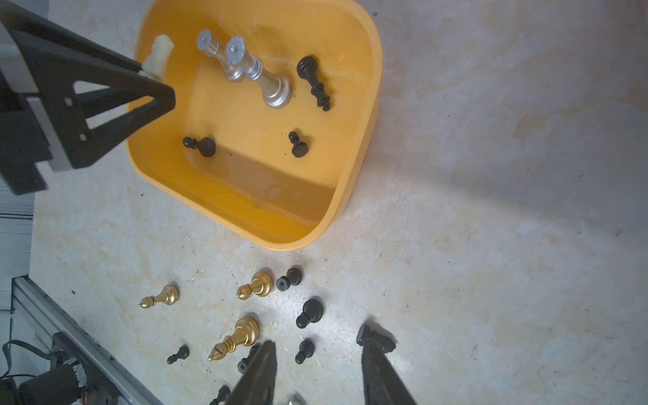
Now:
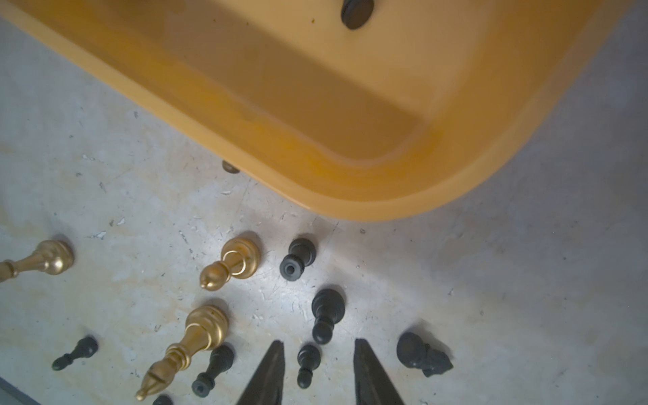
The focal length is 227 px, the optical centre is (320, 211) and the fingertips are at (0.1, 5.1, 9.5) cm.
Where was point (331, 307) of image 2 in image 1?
[310, 309]
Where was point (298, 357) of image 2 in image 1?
[299, 347]
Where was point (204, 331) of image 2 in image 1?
[244, 332]
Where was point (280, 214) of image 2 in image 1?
[281, 255]
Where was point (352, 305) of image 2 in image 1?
[328, 308]
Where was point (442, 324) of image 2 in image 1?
[384, 317]
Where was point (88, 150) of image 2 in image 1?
[188, 233]
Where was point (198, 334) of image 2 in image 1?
[240, 333]
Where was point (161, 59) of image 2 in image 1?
[220, 185]
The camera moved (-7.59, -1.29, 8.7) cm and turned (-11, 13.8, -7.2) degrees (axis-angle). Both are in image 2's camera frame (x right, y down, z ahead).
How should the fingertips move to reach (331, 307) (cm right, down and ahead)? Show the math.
Match in image 1: (310, 309)
Lens distortion: small
With the camera's turn undone = (310, 309) rotated by (11, -13.8, 7.2) degrees = (246, 258)
Parallax in x = 246 - 331 = -85 px
Pixels from centre = 246 - 320 = -74 px
Depth = (focal length * move right - pixels from centre * move ahead) / parallax = (227 * (-7.59) - (-74) * 8.7) / (-85) = (-1722.93 - (-643.8)) / (-85) = -1079.13 / (-85) = 12.7 cm
Right of the camera ≈ 0.6 cm
Down from the camera ≈ 5.0 cm
From the fingertips = (right, down, depth) - fingertips = (0.6, 5.0, 12.7) - (0.1, 5.1, 9.5) = (0.5, -0.1, 3.2) cm
Between the fingers? no
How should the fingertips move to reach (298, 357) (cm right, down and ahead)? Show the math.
Match in image 1: (299, 347)
Lens distortion: small
With the camera's turn undone = (299, 347) rotated by (11, -13.8, 7.2) degrees = (232, 292)
Parallax in x = 232 - 298 = -66 px
Pixels from centre = 232 - 320 = -88 px
Depth = (focal length * move right - pixels from centre * move ahead) / parallax = (227 * (-7.59) - (-88) * 8.7) / (-66) = (-1722.93 - (-765.6)) / (-66) = -957.33 / (-66) = 14.5 cm
Right of the camera ≈ -1.4 cm
Down from the camera ≈ 8.7 cm
From the fingertips = (right, down, depth) - fingertips = (-1.4, 8.7, 14.5) - (0.1, 5.1, 9.5) = (-1.5, 3.6, 5.0) cm
Between the fingers? no
